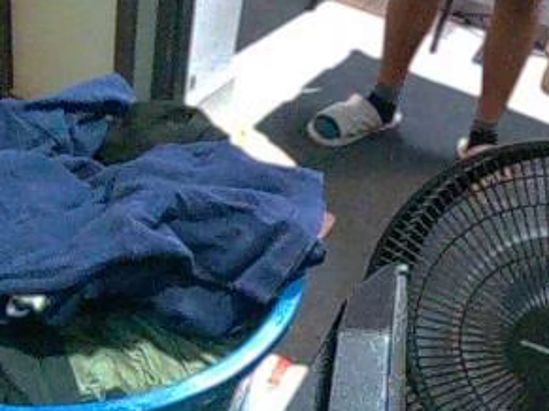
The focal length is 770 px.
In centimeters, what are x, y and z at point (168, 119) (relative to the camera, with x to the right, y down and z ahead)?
(-8.4, -7.0, 64.0)

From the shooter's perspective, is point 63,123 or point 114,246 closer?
point 114,246

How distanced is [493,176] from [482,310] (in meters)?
0.109

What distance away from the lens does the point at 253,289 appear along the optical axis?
0.506 m

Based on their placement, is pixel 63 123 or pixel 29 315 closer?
pixel 29 315

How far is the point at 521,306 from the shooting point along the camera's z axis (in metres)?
0.577

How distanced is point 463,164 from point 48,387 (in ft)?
1.066

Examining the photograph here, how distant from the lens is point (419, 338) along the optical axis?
62.3 cm

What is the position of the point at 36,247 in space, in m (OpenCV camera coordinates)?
(-0.149, 0.026, 0.516)

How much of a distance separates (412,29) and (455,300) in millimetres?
1078

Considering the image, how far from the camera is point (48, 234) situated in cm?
52.9

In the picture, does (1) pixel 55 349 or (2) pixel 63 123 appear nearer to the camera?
(1) pixel 55 349

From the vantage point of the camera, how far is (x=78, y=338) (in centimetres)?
50.8

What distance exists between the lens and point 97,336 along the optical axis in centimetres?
51.3

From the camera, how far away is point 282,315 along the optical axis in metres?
0.505

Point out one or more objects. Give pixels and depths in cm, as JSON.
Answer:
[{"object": "fan", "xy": [532, 345], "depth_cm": 57.5}]

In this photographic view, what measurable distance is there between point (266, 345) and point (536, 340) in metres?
0.228

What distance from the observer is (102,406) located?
408 mm
